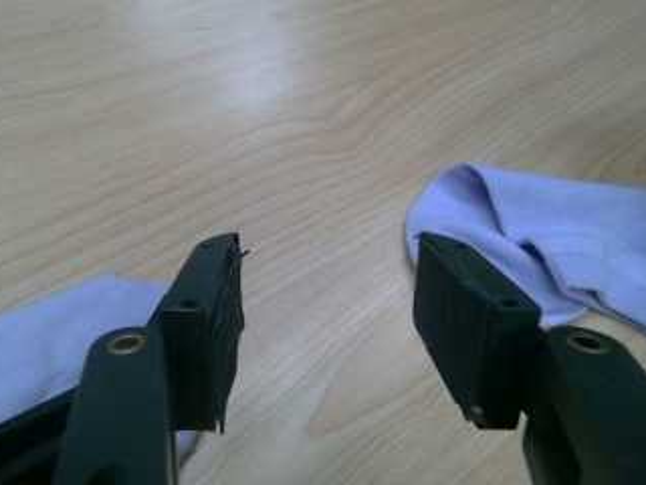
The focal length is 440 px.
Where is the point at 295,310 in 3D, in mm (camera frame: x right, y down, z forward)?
(-11, 27, 174)

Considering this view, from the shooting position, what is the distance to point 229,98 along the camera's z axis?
0.238m

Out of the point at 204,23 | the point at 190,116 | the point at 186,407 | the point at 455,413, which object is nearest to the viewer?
the point at 186,407

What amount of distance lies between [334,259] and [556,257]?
0.300 feet

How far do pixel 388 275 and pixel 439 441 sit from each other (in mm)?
65

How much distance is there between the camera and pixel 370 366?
0.166 meters

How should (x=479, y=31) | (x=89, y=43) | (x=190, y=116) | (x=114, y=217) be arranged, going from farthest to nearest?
(x=479, y=31) → (x=89, y=43) → (x=190, y=116) → (x=114, y=217)

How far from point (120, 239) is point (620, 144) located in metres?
0.267

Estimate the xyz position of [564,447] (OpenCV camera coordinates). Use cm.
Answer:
(3.3, 2.8, 6.3)

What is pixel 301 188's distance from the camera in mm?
209

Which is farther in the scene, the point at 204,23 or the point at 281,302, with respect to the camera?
the point at 204,23

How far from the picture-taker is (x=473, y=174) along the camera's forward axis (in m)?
0.214

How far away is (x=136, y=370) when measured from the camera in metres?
0.061

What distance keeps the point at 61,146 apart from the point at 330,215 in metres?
0.136

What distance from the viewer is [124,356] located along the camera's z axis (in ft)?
0.208

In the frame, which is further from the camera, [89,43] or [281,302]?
[89,43]

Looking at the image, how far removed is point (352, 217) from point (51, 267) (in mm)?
130

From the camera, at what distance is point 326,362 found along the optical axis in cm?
16.4

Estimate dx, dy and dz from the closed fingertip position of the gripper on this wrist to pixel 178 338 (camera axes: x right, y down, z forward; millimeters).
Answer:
(-24, 8, -43)

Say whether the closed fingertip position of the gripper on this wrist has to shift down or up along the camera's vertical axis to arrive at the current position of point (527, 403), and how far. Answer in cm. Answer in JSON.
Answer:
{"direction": "down", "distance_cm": 1.9}

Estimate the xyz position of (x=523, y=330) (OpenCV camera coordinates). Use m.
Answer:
(0.032, 0.014, 0.074)

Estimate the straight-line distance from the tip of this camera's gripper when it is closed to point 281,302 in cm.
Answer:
6.5

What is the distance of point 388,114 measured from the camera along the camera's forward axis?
24.6 centimetres

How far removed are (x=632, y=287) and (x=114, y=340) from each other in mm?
209

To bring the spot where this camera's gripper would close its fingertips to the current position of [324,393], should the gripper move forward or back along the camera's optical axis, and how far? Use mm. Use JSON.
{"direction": "forward", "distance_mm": 44}

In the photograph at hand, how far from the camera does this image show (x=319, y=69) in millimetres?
261

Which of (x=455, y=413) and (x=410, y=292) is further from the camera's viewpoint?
(x=410, y=292)
